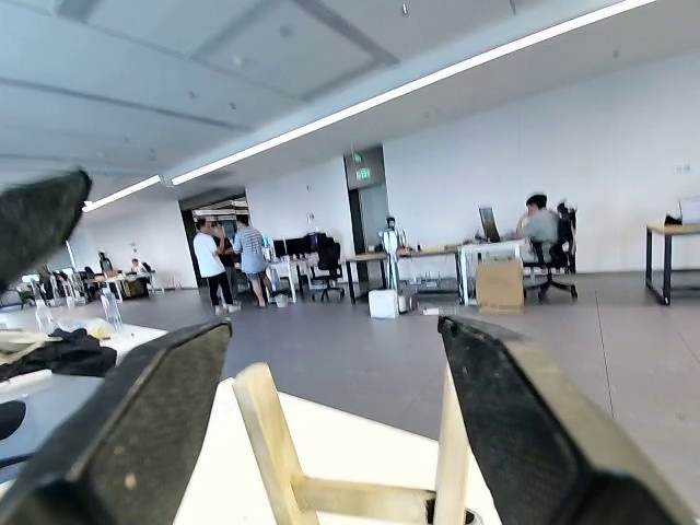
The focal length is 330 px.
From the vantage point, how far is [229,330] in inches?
3.86

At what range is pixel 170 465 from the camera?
0.069 metres

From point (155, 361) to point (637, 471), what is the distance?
0.082 metres

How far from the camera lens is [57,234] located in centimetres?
14.9

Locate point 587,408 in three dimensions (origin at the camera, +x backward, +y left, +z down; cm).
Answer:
(-5.6, -4.1, 1.9)

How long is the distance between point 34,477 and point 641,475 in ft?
0.290

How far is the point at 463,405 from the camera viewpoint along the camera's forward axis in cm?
8.6

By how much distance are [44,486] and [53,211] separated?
5.64 inches

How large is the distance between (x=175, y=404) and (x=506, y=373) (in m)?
0.069

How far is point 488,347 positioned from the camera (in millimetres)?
73

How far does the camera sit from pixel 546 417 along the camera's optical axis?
5.6 cm

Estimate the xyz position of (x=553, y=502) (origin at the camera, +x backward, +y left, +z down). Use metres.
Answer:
(-0.054, -0.034, 0.034)

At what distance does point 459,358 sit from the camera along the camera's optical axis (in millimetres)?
89

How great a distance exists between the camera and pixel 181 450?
0.072 metres

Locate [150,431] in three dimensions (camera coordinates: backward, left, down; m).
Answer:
(-0.065, 0.038, 0.027)

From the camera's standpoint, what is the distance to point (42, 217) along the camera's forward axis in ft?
0.472
